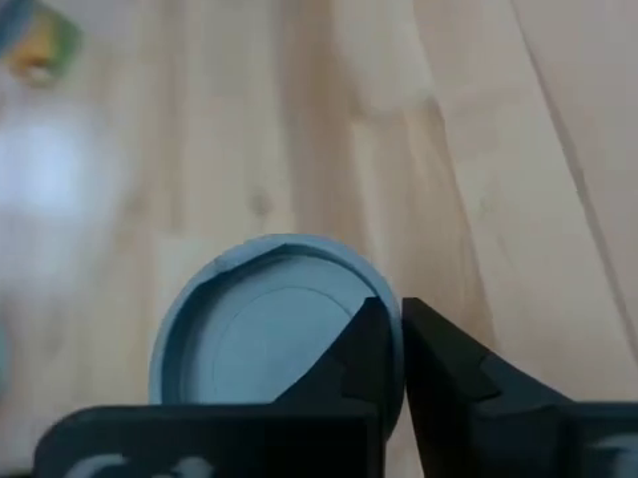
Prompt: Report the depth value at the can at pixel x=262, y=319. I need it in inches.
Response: Close to 4.6 inches.

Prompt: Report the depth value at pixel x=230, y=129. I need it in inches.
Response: Close to 10.0 inches.

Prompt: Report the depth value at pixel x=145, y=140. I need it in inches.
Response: Close to 11.3 inches.

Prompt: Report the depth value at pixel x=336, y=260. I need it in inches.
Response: Close to 4.5 inches.

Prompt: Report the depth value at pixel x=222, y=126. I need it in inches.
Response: Close to 10.2 inches.

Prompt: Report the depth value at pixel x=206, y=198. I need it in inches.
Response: Close to 9.8 inches.

